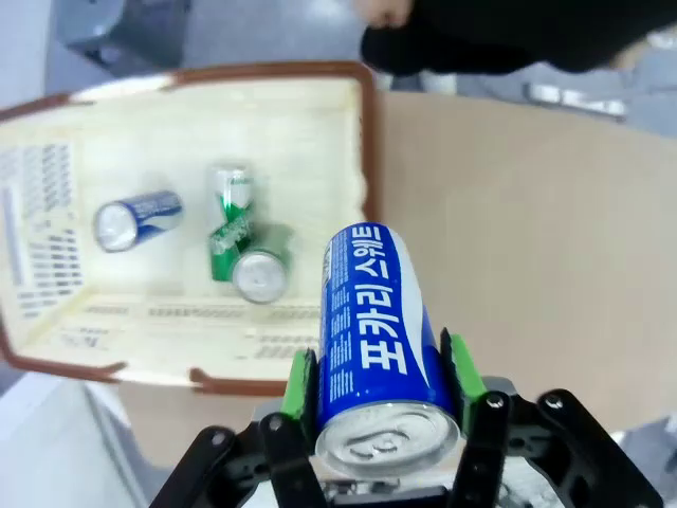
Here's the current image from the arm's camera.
What's the camera's distance to the basket at (364, 160) (millimeters)?
Answer: 249 millimeters or so.
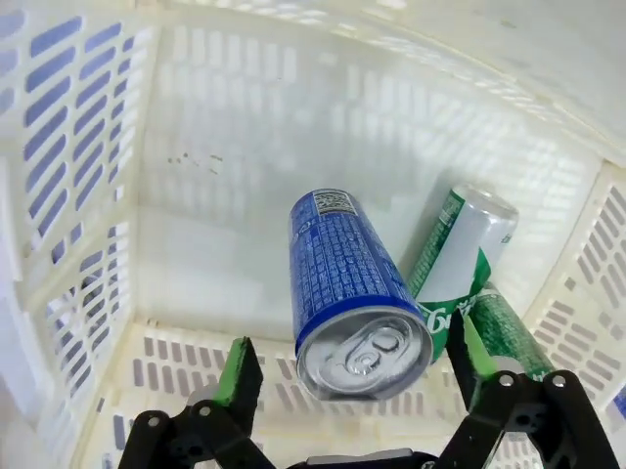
What's the camera's distance to the green can at (461, 263) (millimeters)?
Answer: 210 millimeters or so.
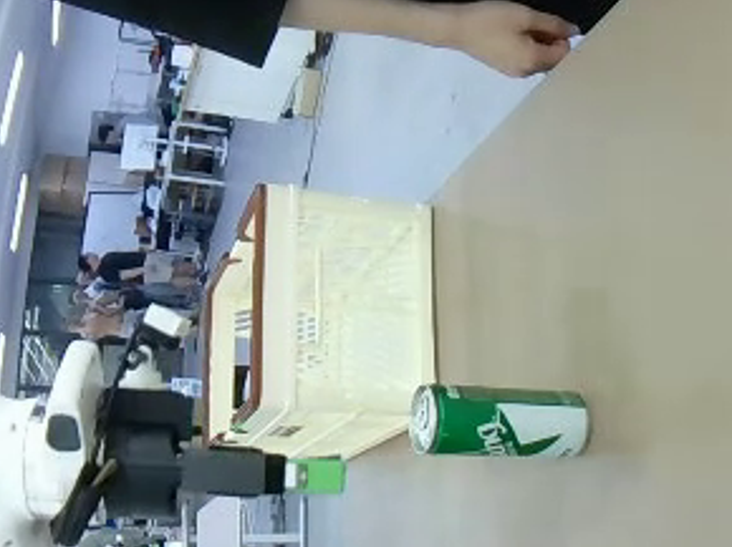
What's the camera's distance to the point at (1, 228) (millimeters)?
Answer: 5296 millimeters or so.
